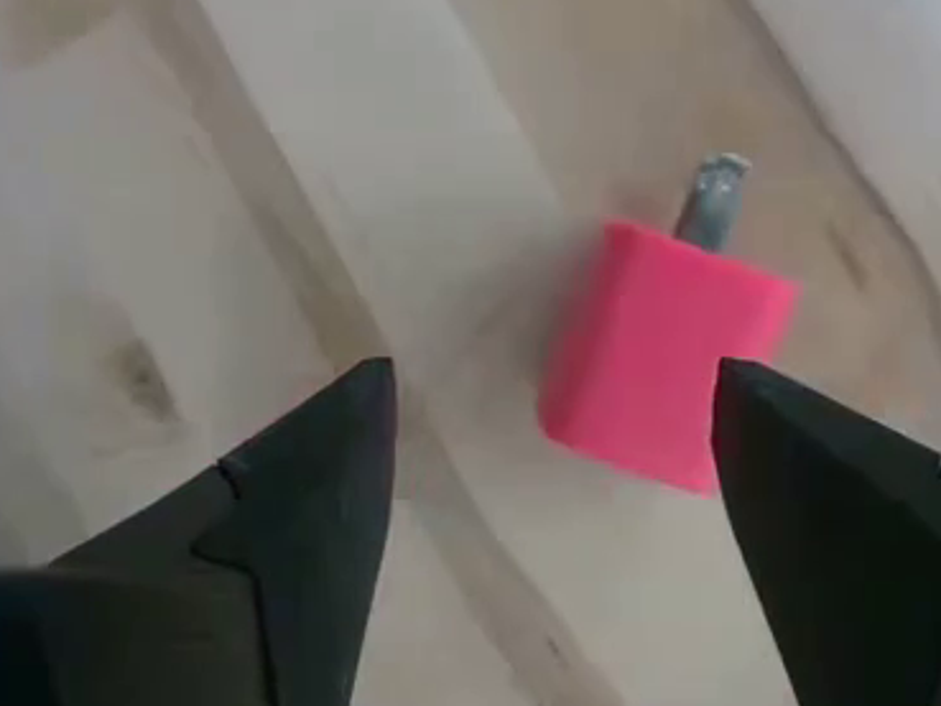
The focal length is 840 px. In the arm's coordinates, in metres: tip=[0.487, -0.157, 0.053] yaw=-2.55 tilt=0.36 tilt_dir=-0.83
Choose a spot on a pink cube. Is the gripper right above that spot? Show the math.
Pink cube: pixel (664, 353)
Where the gripper would land: (566, 359)
Gap right in the image ~ 0.017 m
Gap up in the image ~ 0.002 m
Image right, in the arm's axes = (cos(yaw), sin(yaw)) = (cos(-2.55), sin(-2.55)) = (-0.830, -0.558)
Image up, in the arm's axes = (-sin(yaw), cos(yaw)) = (0.558, -0.830)
Move = gap right * image right + gap up * image up = 0.017 * (-0.830, -0.558) + 0.002 * (0.558, -0.830) = (-0.013, -0.011) m
Target = tip + move = (0.487, -0.157) + (-0.013, -0.011) = (0.474, -0.168) m
Length of the move = sqrt((-0.013)**2 + (-0.011)**2) = 0.017 m
Lined up (within 0.02 m)? 0.017 < 0.02, so yes
